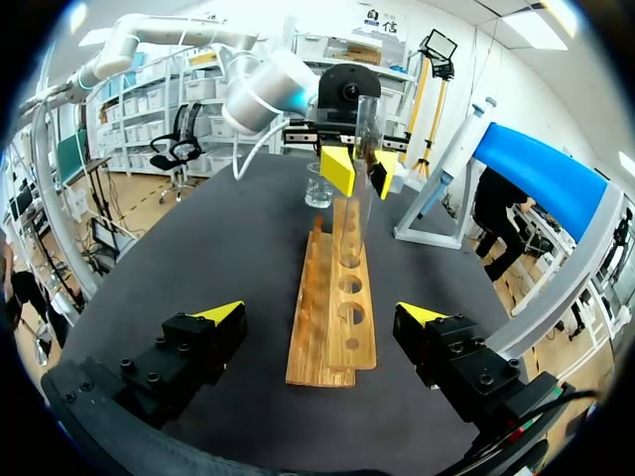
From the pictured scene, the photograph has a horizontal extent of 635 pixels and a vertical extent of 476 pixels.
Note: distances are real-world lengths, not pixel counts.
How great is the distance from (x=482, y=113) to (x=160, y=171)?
10.171ft

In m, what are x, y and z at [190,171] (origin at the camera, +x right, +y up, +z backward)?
(-1.538, 0.714, -2.046)

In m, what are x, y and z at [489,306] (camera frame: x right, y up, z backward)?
(0.296, -0.133, -0.262)

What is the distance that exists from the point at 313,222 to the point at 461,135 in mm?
303

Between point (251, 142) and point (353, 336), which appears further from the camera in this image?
point (251, 142)

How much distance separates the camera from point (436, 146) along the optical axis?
2.035 meters

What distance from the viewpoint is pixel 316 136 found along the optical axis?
0.201 meters

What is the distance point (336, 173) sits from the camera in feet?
0.471

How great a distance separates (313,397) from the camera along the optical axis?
157 millimetres

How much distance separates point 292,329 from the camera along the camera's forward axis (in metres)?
0.219

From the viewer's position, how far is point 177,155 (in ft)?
4.622

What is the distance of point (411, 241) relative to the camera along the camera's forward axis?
0.392 m

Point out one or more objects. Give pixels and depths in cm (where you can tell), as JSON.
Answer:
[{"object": "glass beaker", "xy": [317, 184]}, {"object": "rack", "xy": [333, 297], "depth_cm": 16.5}, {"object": "tube", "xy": [367, 125], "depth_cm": 12.8}]

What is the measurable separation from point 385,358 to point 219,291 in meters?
0.221

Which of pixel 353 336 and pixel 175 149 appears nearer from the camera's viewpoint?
pixel 353 336

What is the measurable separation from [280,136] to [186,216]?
1.638 meters

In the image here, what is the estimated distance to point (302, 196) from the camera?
48.1 centimetres

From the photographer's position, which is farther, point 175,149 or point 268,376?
point 175,149
